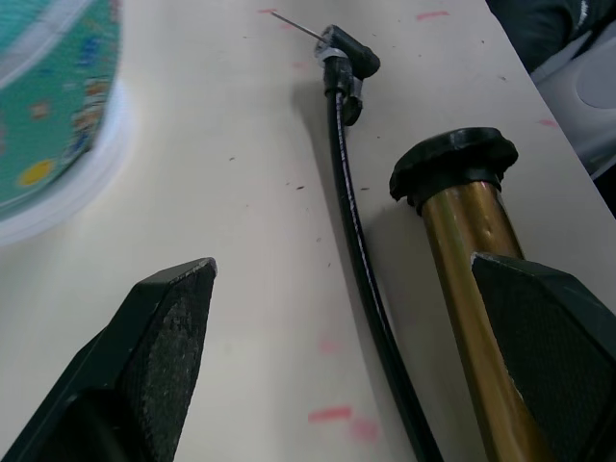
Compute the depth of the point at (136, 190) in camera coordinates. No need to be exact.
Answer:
approximately 0.17 meters
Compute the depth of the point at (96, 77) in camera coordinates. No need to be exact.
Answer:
approximately 0.12 meters
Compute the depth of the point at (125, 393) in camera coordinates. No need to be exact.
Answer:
approximately 0.06 meters
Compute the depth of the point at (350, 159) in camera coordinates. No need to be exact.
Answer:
approximately 0.17 meters
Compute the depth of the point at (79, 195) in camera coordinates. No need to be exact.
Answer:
approximately 0.16 meters
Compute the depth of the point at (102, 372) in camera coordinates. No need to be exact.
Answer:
approximately 0.06 meters
